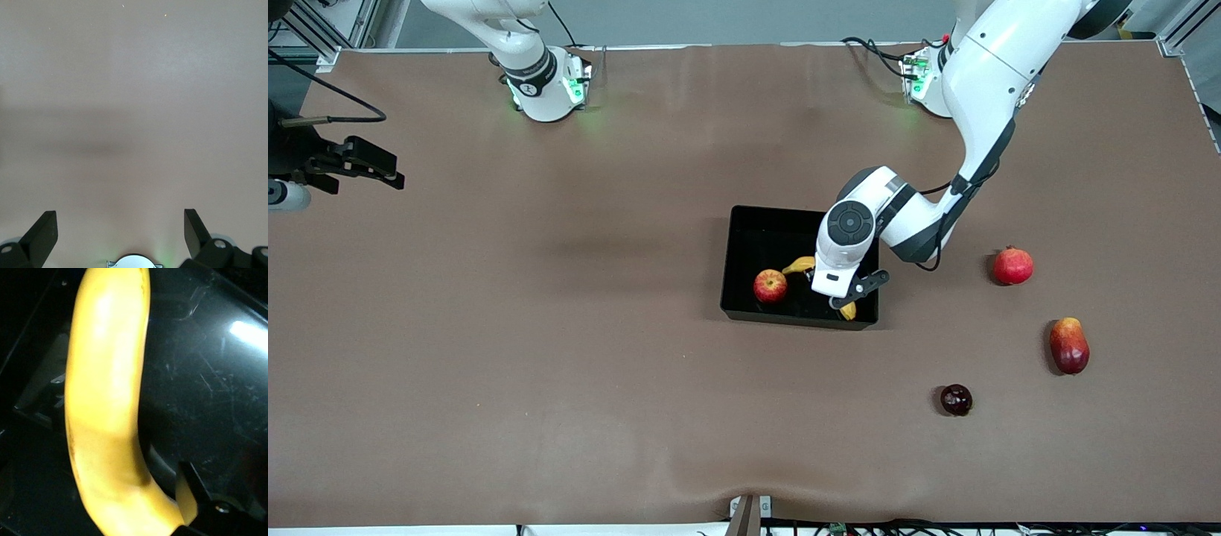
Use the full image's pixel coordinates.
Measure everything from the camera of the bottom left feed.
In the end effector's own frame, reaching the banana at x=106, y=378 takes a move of 0.8 centimeters right, 6.3 centimeters up and 3.6 centimeters back.
